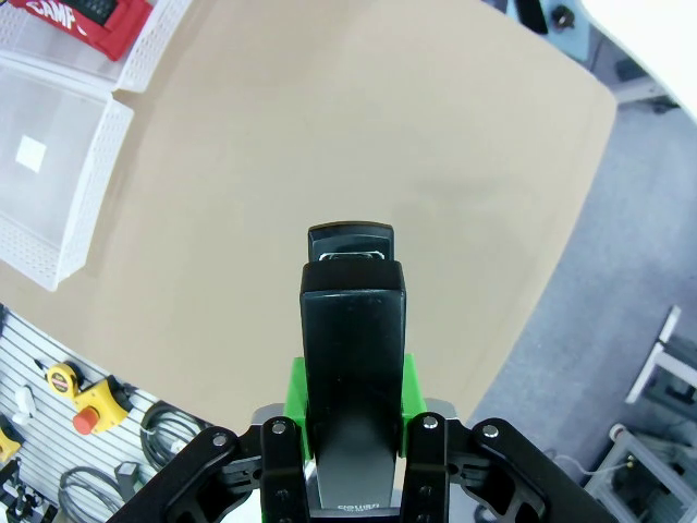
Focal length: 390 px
Operator: What's the range from the camera to the spot at pixel 447,256 (centimeters)?
Robot: Approx. 42.1 centimetres.
Operator: Please give distance of the spot at pixel 607,434 from the spot at pixel 333,410. Report lengths in centimeters.
Robot: Approx. 209.2 centimetres.
Operator: From the camera's point of view, is the spot at pixel 367,479 or the spot at pixel 27,434 farther away?
Robot: The spot at pixel 27,434.
Operator: Where along the depth axis is the spot at pixel 333,410, counting from the camera (centimeters)?
Robot: Approx. 11.4 centimetres.
Operator: Compared to the spot at pixel 346,21, how much farther from the lens is the spot at pixel 607,434 (centimeters)?
Robot: Approx. 119.9 centimetres.
Operator: What depth does the camera see the spot at pixel 575,142 at (centimeters)?
Robot: Approx. 39.7 centimetres.
Operator: If you stretched a string from the spot at pixel 27,434 straight to the spot at pixel 346,21, how long would it be (centimeters)?
Robot: Approx. 95.9 centimetres.
